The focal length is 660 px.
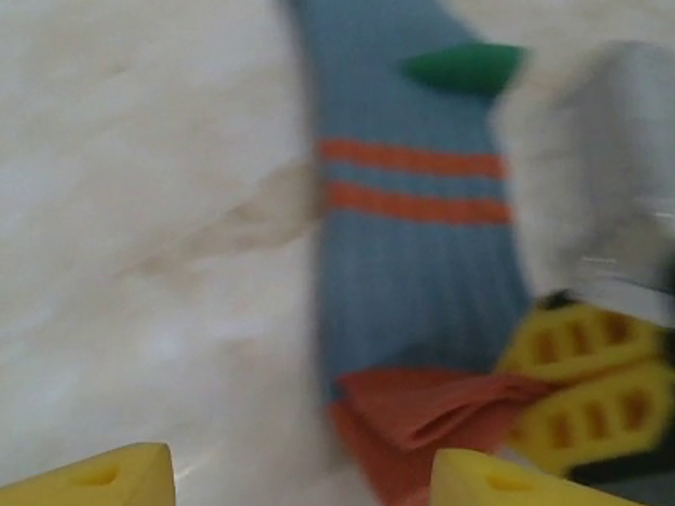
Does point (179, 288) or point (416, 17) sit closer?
point (179, 288)

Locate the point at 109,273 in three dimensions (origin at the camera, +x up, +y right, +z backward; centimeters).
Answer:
(-0.6, -7.1, -20.0)

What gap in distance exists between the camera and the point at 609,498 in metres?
0.08

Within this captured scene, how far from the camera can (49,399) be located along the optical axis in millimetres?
180

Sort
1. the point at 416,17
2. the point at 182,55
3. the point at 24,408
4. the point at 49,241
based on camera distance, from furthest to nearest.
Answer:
the point at 416,17
the point at 182,55
the point at 49,241
the point at 24,408

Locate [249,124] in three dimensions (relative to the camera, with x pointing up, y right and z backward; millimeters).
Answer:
(48, -33, -242)

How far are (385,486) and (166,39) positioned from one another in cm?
17.5

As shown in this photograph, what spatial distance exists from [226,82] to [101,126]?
5.2cm

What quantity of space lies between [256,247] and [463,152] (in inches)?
3.90

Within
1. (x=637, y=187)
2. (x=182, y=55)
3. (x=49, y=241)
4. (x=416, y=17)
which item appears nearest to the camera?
(x=637, y=187)

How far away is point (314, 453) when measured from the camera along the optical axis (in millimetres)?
204

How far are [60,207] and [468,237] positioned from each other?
0.477 ft

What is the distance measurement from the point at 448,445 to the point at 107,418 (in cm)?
9.5

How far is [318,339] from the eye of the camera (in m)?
0.22

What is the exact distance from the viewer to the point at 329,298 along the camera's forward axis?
21.9cm

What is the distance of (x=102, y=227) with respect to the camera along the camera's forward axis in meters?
0.20

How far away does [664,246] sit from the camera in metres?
0.10

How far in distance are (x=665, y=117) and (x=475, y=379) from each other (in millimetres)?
104

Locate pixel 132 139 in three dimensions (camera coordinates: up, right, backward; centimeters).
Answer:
(3.9, -7.0, -22.1)

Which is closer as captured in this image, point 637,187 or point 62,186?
point 637,187

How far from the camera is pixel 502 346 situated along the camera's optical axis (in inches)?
9.28

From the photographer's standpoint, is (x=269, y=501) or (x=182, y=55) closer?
(x=269, y=501)

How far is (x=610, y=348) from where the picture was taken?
0.17 metres
